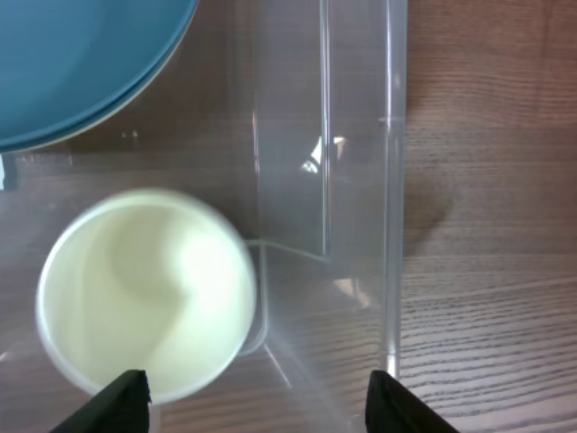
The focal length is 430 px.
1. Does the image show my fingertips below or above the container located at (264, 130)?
below
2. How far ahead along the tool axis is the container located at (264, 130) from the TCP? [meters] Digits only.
0.195
